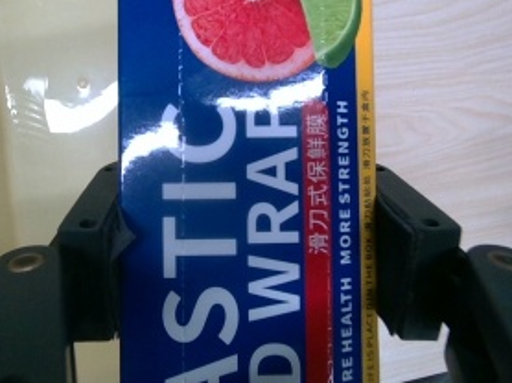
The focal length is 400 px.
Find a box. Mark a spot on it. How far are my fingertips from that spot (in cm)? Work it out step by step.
Where the fingertips would meet: pixel (237, 188), depth ~ 11.4 cm
Box: pixel (247, 58), depth ~ 8.3 cm
Forward = object depth - fingertip depth = 8.3 - 11.4 = -3.1 cm
Right of the fingertips ~ 0.0 cm
Down from the fingertips ~ -2.9 cm
Straight-line distance = sqrt(forward**2 + right**2 + down**2) = sqrt((-3.1)**2 + 0.0**2 + (-2.9)**2) = 4.2 cm
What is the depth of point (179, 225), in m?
0.081
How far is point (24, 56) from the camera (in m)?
0.329
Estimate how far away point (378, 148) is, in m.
0.378
